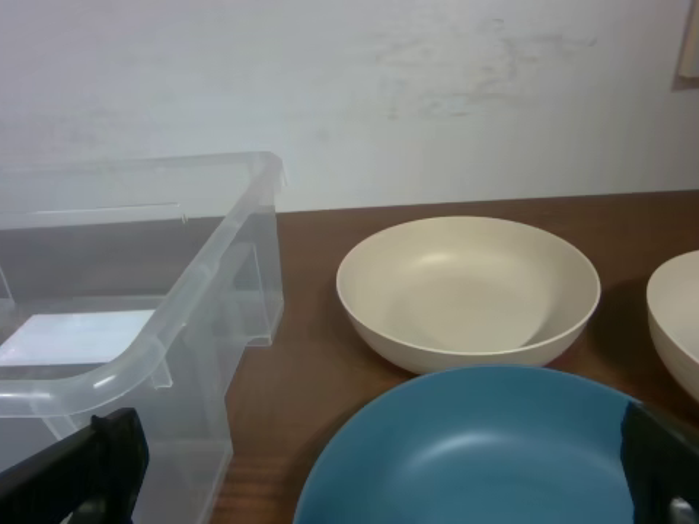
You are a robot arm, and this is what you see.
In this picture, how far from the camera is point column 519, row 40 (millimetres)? About 512 millimetres from the camera.
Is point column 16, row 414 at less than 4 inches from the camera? No
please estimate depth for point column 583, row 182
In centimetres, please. Point column 583, row 182 sits about 58.6 centimetres away.
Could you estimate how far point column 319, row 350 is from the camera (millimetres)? 378 millimetres.
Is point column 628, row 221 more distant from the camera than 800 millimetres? No
